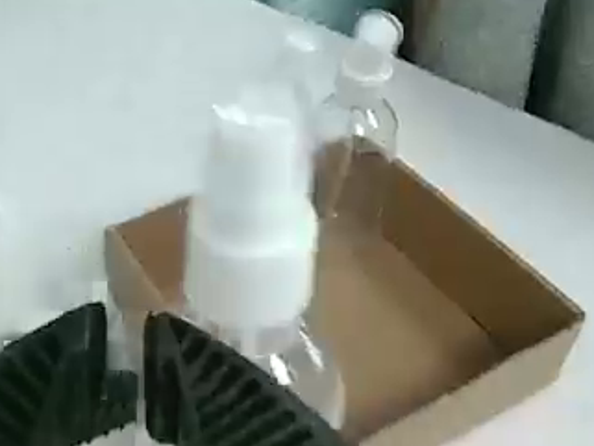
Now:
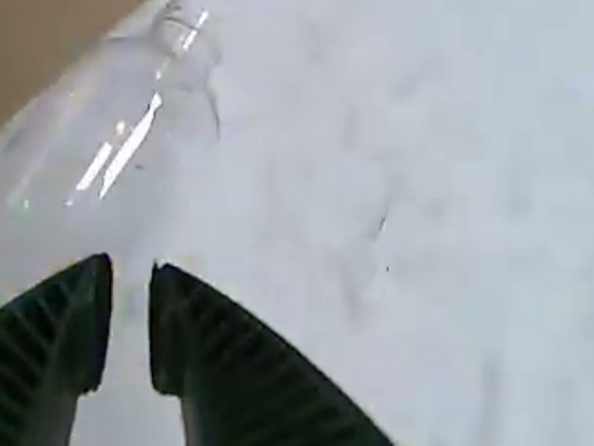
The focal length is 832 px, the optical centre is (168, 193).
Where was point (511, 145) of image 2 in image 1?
out of view
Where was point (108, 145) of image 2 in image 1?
out of view
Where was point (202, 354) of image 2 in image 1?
on the gripper
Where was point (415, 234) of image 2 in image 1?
out of view
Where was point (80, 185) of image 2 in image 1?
out of view
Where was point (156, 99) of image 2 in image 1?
out of view
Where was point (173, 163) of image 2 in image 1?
out of view
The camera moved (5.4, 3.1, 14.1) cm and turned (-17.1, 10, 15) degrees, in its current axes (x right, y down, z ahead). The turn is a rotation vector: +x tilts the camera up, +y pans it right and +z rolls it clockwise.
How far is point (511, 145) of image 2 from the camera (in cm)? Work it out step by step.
In image 1: out of view, so can't triangulate
Depth by eye ≈ 21.1 cm
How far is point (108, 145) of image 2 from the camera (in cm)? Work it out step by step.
In image 1: out of view, so can't triangulate
Depth by eye ≈ 22.0 cm
